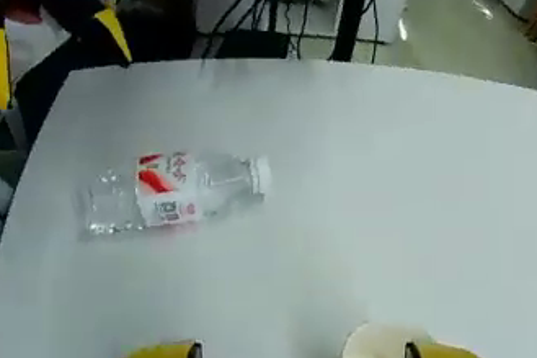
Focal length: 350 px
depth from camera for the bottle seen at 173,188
approx. 0.259 meters
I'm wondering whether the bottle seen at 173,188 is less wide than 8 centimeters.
yes
